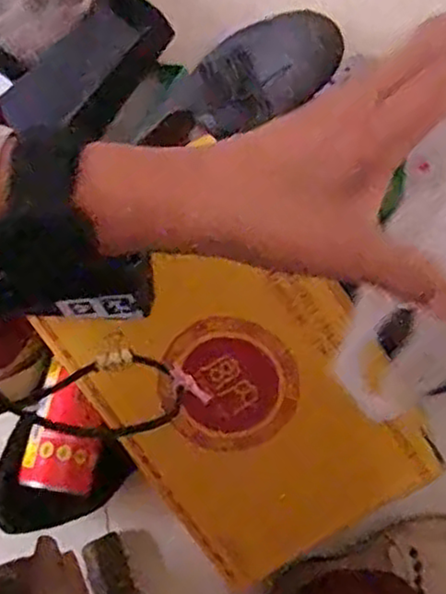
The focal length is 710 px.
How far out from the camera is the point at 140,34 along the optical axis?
74.9 cm

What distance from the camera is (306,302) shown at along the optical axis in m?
0.55

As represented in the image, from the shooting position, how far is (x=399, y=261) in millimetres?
296

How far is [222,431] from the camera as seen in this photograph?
1.878 feet

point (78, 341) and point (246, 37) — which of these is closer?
point (78, 341)

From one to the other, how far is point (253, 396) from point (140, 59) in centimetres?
41.3

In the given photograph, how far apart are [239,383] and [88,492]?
0.20 m

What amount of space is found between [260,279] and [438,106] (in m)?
0.28

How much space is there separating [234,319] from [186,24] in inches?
17.50

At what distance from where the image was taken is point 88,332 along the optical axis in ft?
1.80

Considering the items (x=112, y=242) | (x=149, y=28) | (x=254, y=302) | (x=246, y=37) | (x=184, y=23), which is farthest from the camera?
(x=184, y=23)

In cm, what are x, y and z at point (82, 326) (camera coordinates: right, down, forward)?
(-10.5, 2.2, 54.6)

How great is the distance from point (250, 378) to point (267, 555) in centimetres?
14.9

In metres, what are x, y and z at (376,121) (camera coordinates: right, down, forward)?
(0.062, -0.071, 0.279)

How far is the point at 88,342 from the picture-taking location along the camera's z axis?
1.819 ft

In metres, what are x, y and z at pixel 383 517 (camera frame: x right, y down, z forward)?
(0.154, 0.210, 0.692)

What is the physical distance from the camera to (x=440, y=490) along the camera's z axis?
690 millimetres

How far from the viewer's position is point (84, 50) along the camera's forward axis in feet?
2.45

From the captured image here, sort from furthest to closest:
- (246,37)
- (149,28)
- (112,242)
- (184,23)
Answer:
(184,23)
(149,28)
(246,37)
(112,242)

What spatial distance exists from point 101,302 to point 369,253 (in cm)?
12.0

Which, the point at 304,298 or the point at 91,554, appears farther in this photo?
the point at 91,554

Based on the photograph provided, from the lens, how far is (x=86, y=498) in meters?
0.66

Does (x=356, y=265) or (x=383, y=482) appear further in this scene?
(x=383, y=482)
